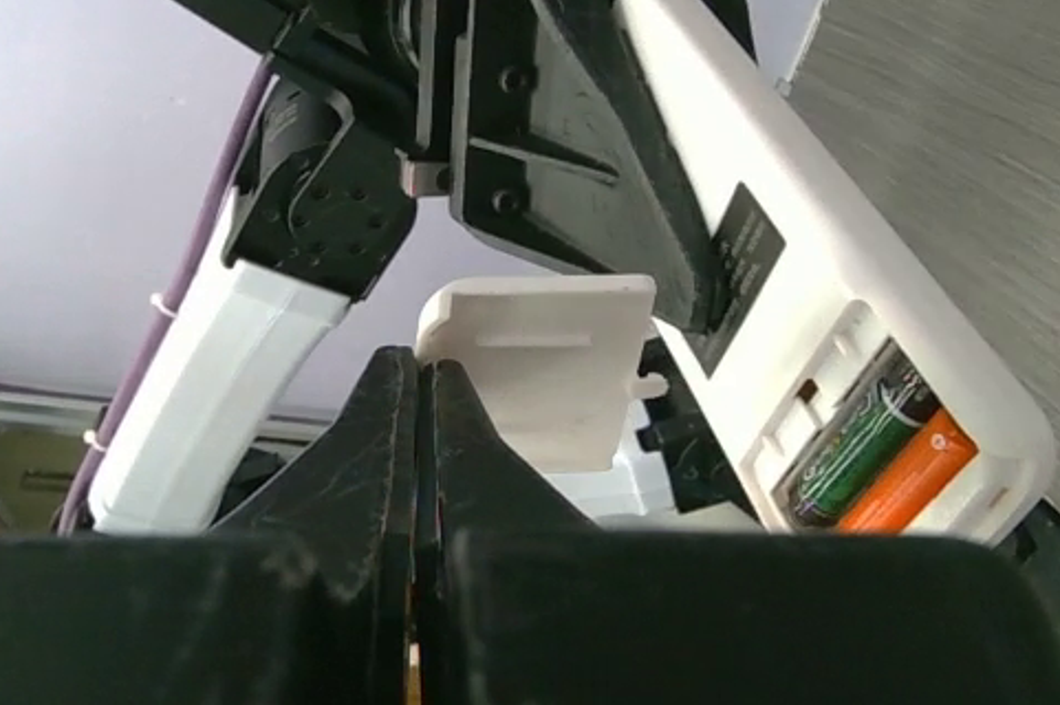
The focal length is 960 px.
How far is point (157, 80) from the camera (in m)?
0.67
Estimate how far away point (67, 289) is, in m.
0.73
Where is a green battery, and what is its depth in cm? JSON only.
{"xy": [891, 404], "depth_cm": 14.3}
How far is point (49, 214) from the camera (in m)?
0.70
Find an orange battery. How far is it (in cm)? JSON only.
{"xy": [937, 452], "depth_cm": 13.6}
